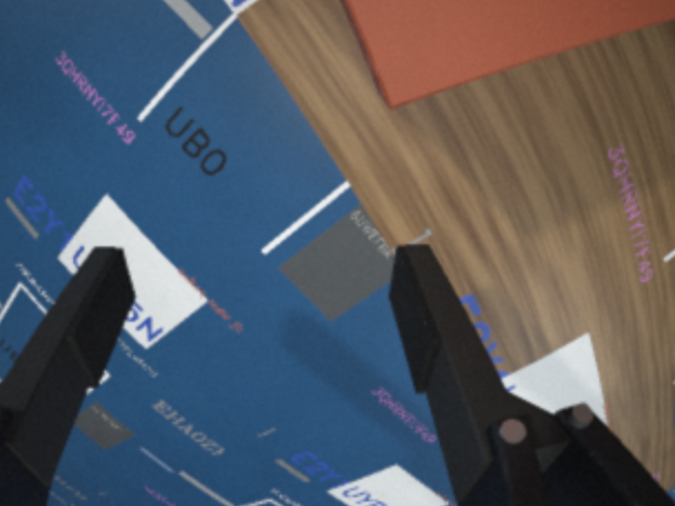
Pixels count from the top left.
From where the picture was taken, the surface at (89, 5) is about 11 centimetres away.
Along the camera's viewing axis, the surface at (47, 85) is 13 centimetres out.
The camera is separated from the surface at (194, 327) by 17 centimetres.
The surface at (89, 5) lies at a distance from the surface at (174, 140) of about 6 centimetres.
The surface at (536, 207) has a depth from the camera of 14 centimetres.
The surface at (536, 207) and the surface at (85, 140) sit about 17 centimetres from each other.
